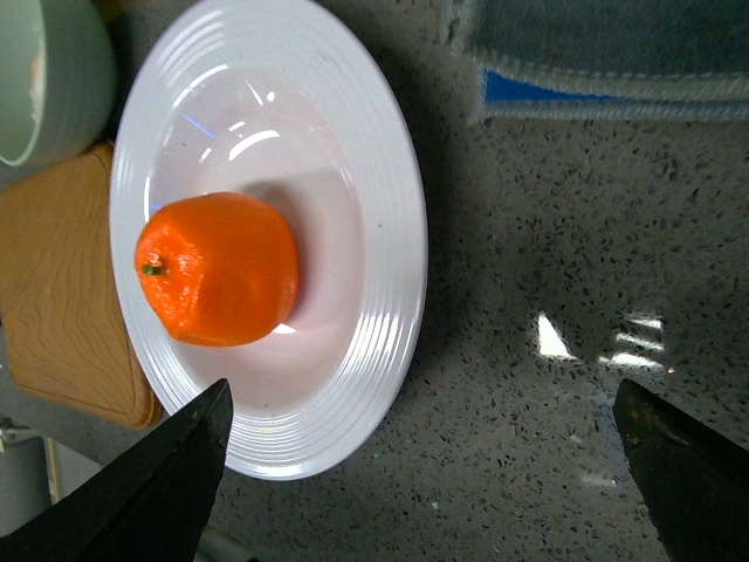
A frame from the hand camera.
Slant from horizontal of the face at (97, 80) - 68°
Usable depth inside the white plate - 3.0 cm
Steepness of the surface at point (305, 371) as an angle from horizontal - 42°
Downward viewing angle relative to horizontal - 53°
